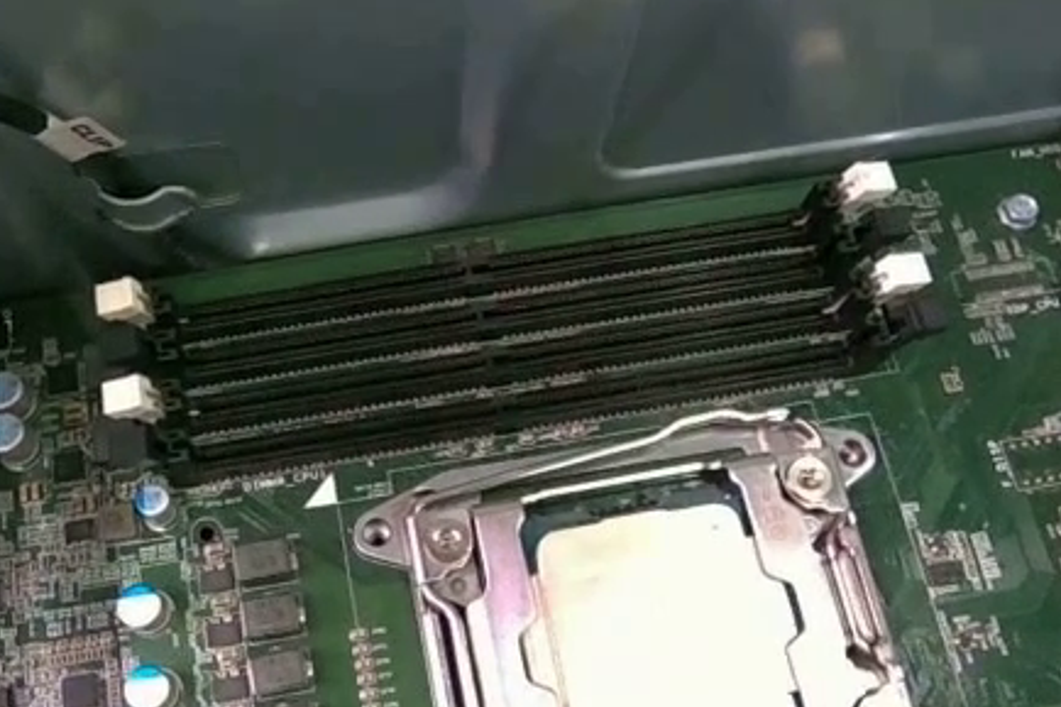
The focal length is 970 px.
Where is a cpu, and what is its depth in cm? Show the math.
Location: (671, 627)
Edge pixels: (548, 653), (792, 614)
Span in the image = sqrt((792 - 548)^2 + (653 - 614)^2) = 247 px
True span ≈ 4.5 cm
Depth = focal length * true span / span in the image = 970 * 4.5 / 247 = 17.7 cm
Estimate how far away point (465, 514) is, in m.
0.181
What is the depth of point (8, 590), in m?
0.184
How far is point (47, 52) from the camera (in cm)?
14.7
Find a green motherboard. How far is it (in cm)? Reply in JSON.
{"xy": [55, 627], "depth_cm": 18.1}
